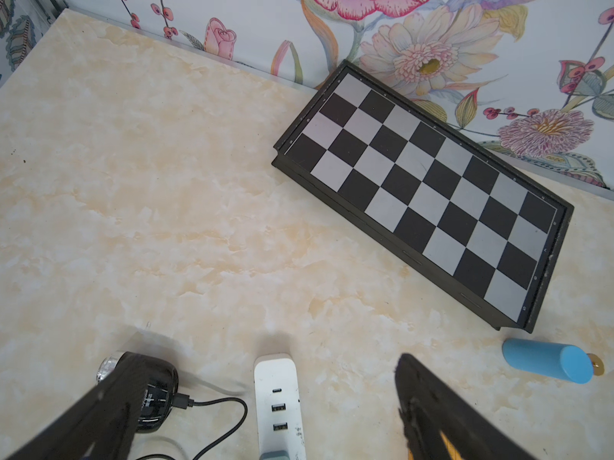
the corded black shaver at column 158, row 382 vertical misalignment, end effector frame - 5.2 inches down.
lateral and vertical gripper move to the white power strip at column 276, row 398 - 0.2 inches right and 5.9 inches down.
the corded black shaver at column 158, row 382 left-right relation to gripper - Left.
